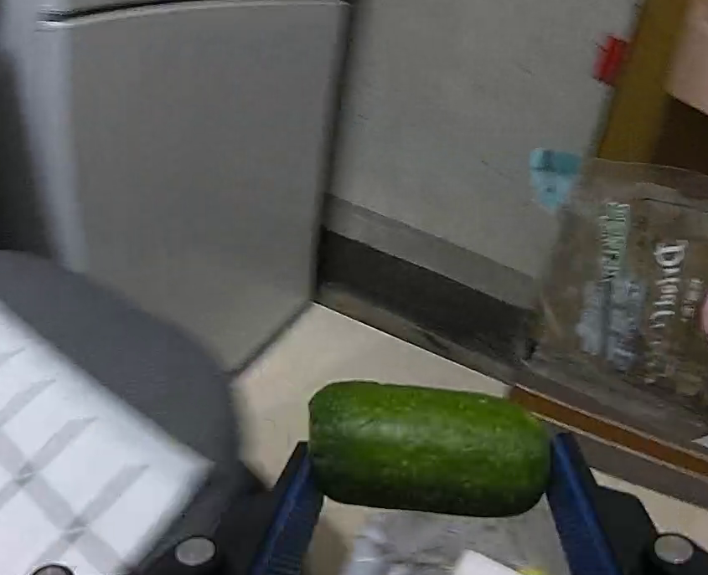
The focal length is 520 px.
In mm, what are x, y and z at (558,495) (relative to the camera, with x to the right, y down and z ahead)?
(42, 44, 96)

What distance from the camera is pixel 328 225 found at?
1051 millimetres

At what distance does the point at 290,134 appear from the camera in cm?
75.9

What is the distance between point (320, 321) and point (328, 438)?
927mm

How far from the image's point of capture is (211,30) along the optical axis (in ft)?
1.704

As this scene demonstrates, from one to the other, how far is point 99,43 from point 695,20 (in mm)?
647

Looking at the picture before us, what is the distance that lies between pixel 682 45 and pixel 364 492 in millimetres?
646

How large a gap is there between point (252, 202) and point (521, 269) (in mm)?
487

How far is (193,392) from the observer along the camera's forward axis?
0.225 metres

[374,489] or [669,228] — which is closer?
[374,489]

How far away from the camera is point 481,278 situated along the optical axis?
946 mm

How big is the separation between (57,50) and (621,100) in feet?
2.271

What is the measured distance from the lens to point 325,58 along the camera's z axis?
0.754 meters

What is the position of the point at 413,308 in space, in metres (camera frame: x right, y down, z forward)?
(0.120, 0.042, 1.043)

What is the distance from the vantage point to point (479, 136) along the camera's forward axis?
827 mm

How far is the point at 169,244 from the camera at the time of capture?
61.3 centimetres

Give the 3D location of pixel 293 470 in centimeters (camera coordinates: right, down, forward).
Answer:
(-1.4, 3.8, 10.4)

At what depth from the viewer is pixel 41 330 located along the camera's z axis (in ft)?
0.809

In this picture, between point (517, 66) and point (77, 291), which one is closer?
point (77, 291)

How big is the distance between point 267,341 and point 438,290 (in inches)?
13.46

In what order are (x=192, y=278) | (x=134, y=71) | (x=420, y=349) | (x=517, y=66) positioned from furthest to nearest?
1. (x=420, y=349)
2. (x=517, y=66)
3. (x=192, y=278)
4. (x=134, y=71)

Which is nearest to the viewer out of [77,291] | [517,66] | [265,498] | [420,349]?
[265,498]

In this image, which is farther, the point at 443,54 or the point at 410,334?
the point at 410,334
